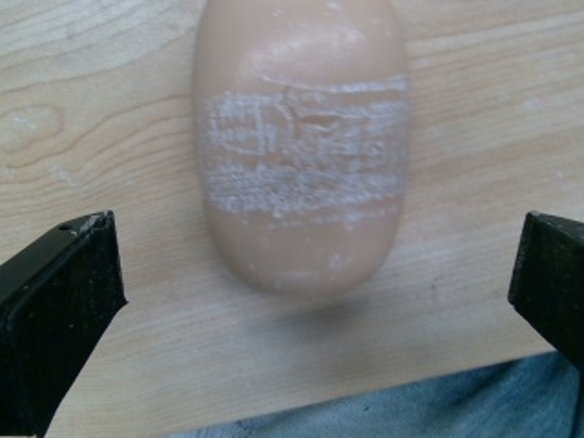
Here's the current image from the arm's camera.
The camera sees the spot at (303, 216) at a depth of 4 inches.
The camera is separated from the soap at (302, 146) by 4 inches.
The nearer to the camera, of the spot at (243, 342) and the spot at (236, 227), is the spot at (236, 227).
The spot at (495, 37) lies at roughly 5 inches from the camera.
For the spot at (272, 114) versus the spot at (170, 115), closer to the camera is the spot at (272, 114).
The spot at (448, 121) has a depth from the camera of 5 inches.
